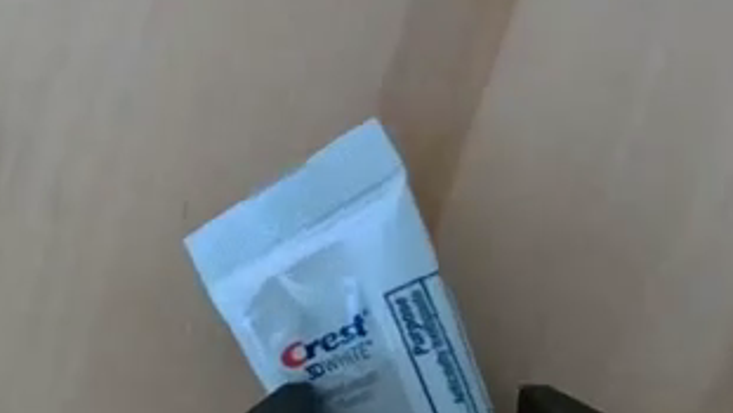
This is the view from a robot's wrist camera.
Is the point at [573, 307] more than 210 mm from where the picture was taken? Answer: nope
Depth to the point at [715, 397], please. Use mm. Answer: Roughly 111 mm from the viewpoint.
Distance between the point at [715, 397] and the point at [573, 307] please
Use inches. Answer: They're about 1.0 in apart.
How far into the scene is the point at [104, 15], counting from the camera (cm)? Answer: That's 11.2 cm.
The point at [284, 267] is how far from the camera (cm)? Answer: About 9.7 cm.
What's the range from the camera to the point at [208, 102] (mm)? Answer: The camera is 112 mm from the point at [208, 102].
